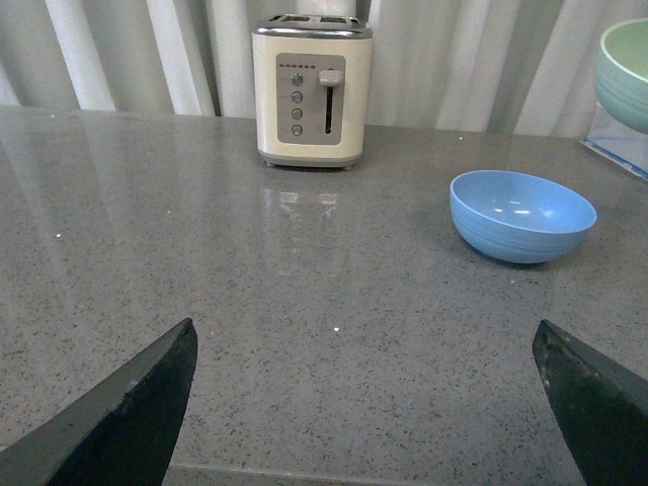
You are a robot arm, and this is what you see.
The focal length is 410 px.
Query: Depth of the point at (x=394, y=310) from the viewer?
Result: About 33.0 cm from the camera.
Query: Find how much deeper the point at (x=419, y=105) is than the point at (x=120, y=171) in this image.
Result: 22.0 cm farther.
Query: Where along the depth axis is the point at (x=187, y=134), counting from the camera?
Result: It's 71.8 cm away.
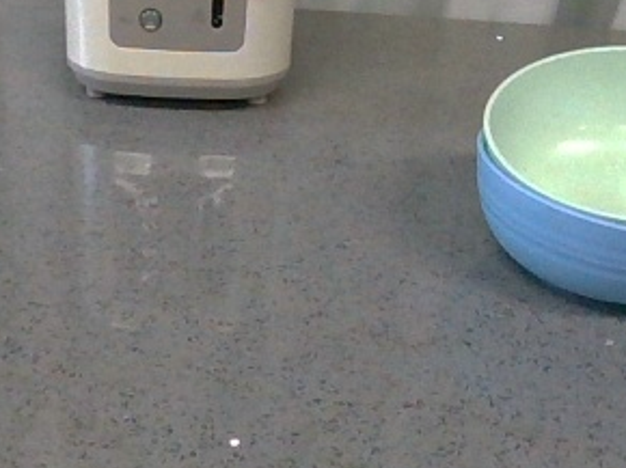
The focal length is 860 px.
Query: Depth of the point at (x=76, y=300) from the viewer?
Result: About 37.5 cm from the camera.
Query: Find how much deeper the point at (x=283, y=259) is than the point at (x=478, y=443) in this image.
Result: 10.1 cm farther.
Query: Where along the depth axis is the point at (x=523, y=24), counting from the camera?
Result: It's 82.7 cm away.
